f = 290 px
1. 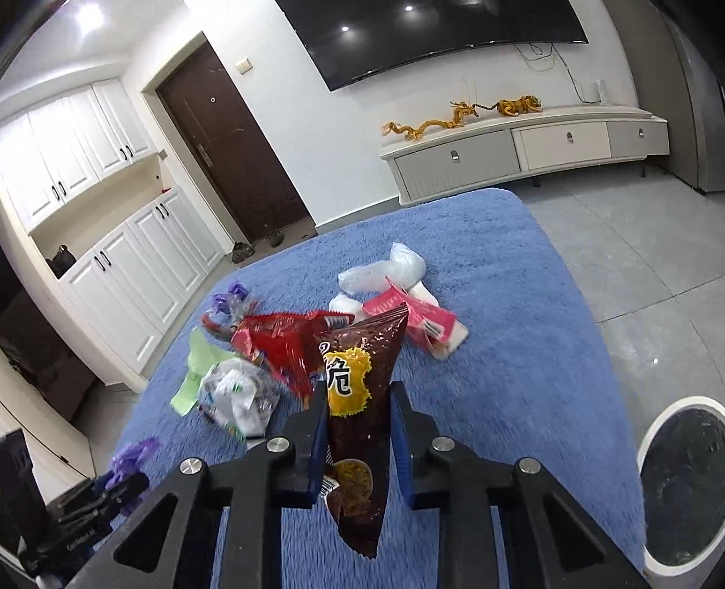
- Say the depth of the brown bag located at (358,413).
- 3.8 inches
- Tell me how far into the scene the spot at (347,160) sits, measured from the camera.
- 60.2 inches
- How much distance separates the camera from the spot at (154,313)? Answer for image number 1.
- 65.1 inches
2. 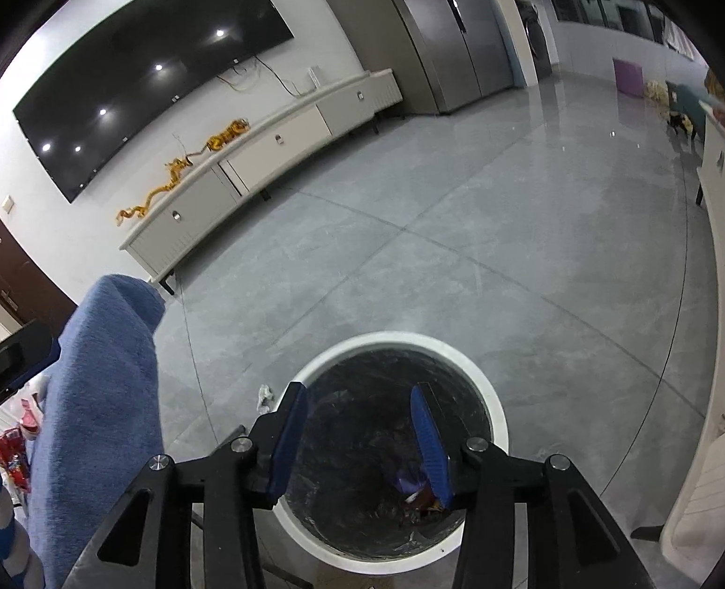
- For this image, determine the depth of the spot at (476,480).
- 2.5 inches
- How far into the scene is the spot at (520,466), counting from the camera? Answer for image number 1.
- 2.4 inches
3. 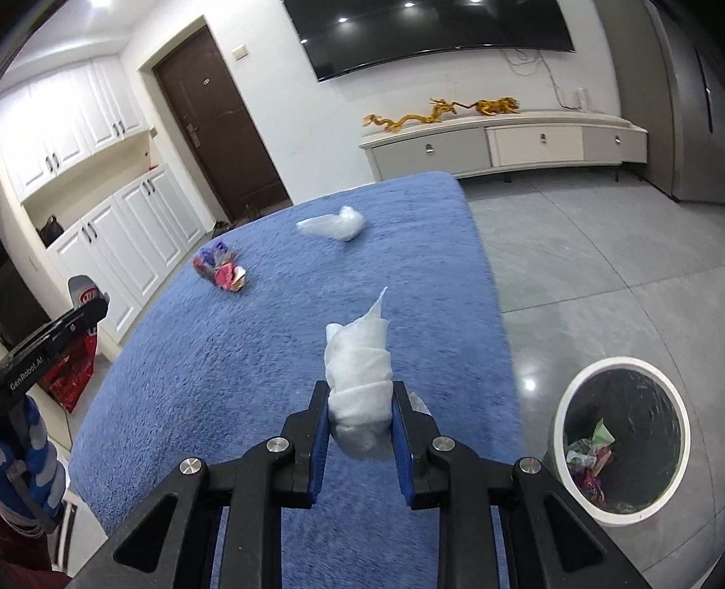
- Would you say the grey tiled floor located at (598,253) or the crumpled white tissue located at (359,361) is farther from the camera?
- the grey tiled floor
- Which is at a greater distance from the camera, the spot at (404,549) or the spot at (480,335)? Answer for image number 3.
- the spot at (480,335)
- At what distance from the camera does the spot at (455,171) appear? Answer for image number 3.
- 53.0 inches
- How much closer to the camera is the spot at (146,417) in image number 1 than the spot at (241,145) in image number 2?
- 36.5 inches
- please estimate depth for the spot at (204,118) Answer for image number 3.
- 76.2 inches
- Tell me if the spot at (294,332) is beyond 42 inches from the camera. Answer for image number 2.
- no
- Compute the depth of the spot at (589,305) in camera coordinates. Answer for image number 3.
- 26.8 inches
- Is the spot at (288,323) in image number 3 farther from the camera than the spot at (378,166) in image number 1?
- no
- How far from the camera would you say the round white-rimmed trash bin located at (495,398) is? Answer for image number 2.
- 9.1 inches
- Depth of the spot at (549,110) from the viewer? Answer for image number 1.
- 41.0 inches
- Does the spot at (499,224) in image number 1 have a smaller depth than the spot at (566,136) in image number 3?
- yes
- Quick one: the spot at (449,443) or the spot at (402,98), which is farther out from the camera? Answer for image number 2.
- the spot at (402,98)
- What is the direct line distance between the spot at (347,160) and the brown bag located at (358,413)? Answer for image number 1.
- 65.0 inches
